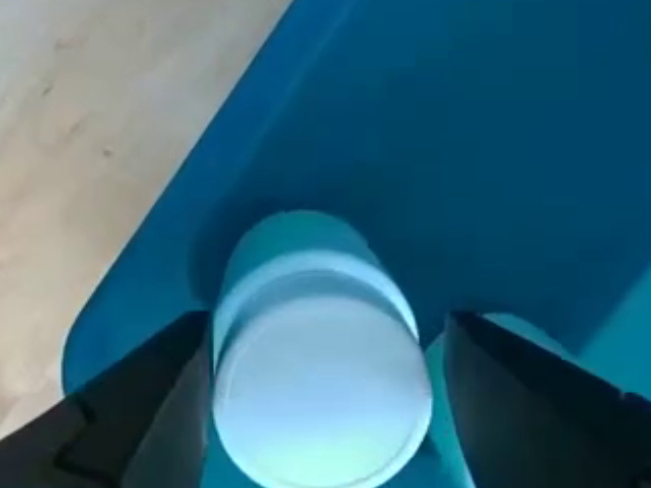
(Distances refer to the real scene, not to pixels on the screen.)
Q: Based on this photo, what's the distance between the spot at (x=513, y=373) and the spot at (x=159, y=474)? Roughly is fine.
A: approx 4 centimeters
Q: Estimate the camera's range to the spot at (x=289, y=476). Roughly is fine.
A: Roughly 10 centimeters.
Q: Work out which of the spot at (x=247, y=407) and the spot at (x=420, y=159) is closer to the camera.
A: Going with the spot at (x=247, y=407).
Q: Tell me whether the spot at (x=249, y=446) is closer to the camera than the spot at (x=13, y=157). Answer yes or no.
A: Yes
Q: How much distance lies between the spot at (x=13, y=157) and the spot at (x=247, y=407), point to point? Roughly is fine.
A: Best guess: 10 centimeters.
Q: What's the distance between the spot at (x=249, y=446) and the spot at (x=420, y=159)? Roughly is fine.
A: My estimate is 10 centimeters.
